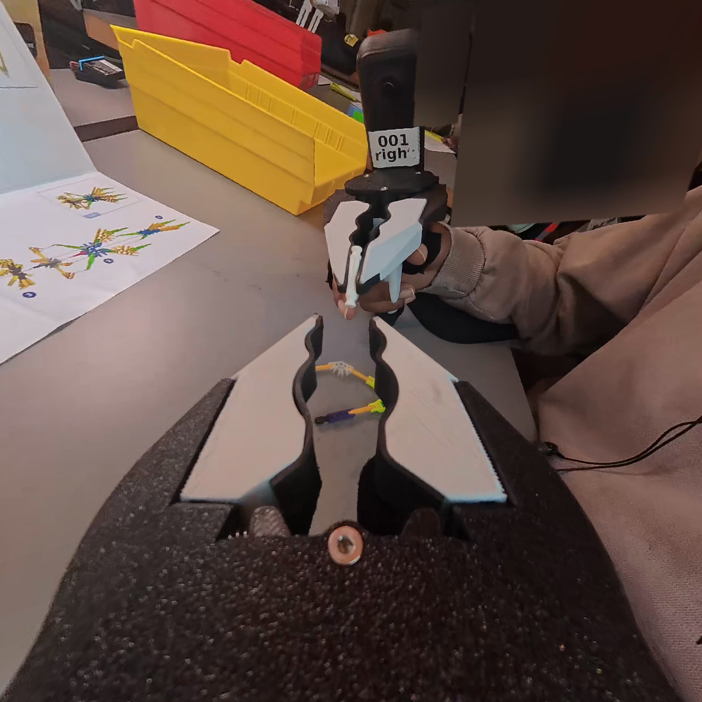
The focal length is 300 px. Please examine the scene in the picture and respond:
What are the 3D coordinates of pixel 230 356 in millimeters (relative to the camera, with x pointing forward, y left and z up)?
(240, 95, -4)

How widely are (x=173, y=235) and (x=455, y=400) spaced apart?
1.103 feet

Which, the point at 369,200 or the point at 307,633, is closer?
the point at 307,633

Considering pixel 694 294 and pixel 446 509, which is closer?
pixel 446 509

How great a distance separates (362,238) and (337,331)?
108 millimetres

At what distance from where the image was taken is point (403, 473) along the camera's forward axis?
0.069 meters

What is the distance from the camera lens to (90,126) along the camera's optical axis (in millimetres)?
400

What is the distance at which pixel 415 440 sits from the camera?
0.076m

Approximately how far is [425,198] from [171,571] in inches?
9.50

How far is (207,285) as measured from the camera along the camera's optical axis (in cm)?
28.2

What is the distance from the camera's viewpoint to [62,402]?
6.99 inches

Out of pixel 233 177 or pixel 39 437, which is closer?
pixel 39 437

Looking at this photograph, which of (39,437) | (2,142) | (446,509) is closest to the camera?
(446,509)

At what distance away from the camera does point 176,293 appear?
0.263m

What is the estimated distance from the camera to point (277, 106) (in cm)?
52.8

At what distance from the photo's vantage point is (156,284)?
0.262 meters

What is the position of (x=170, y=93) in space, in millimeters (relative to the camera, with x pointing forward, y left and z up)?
(385, 227, 325)

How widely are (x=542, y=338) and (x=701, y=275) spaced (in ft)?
0.540

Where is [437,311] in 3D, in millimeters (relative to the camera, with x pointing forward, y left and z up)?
(362, -104, 47)

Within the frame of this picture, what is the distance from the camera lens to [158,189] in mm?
360

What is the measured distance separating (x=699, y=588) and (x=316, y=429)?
0.747ft

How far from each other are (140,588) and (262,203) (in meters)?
0.459

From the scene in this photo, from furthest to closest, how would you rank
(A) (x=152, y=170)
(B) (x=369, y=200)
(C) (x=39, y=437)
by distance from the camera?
(A) (x=152, y=170) → (B) (x=369, y=200) → (C) (x=39, y=437)
